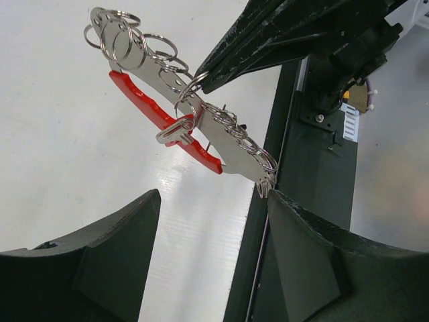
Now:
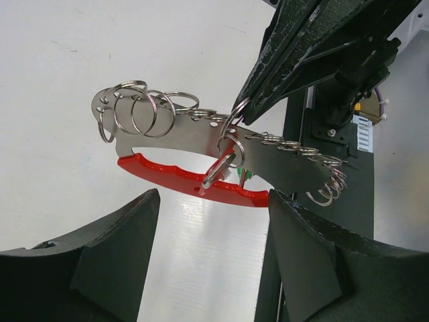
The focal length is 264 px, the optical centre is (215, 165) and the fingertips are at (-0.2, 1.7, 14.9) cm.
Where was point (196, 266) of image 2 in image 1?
[172, 245]
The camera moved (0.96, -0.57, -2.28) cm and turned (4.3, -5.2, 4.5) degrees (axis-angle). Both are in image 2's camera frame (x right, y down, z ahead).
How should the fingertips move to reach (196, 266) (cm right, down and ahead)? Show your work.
Match in image 1: (172, 245)
Lens distortion: small
Corrected for the turn = (172, 245) rotated by (-4.3, 5.2, -4.5) degrees = (203, 269)
Disparity in x = 203 - 196 = 7 px, too small to triangulate
Depth ~ 37.2 cm
Right of the camera ~ -2.7 cm
Down from the camera ~ 14.4 cm
From the fingertips = (right, down, depth) - fingertips = (-2.7, 14.4, 37.2) - (-0.2, 1.7, 14.9) = (-2.5, 12.7, 22.3) cm
Between the fingers? no
